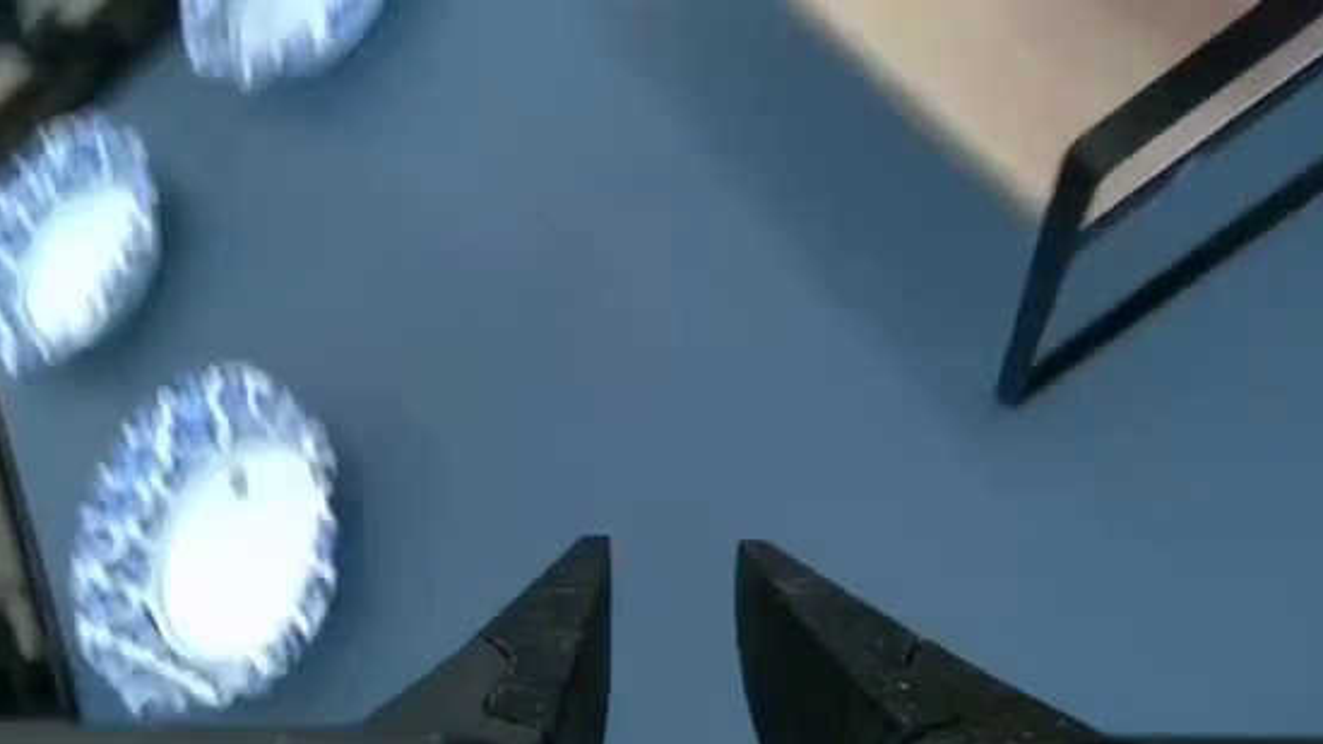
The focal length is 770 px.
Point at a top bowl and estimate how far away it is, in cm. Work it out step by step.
Location: (260, 39)
Edges: (186, 45), (354, 45)
Size in pixels = 354 - 186 = 168 px
Actual size: about 11.7 cm
Depth = focal length * actual size / size in pixels = 770 * 11.7 / 168 = 53.6 cm
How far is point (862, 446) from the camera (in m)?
0.357
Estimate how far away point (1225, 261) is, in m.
0.326
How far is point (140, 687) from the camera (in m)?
0.428
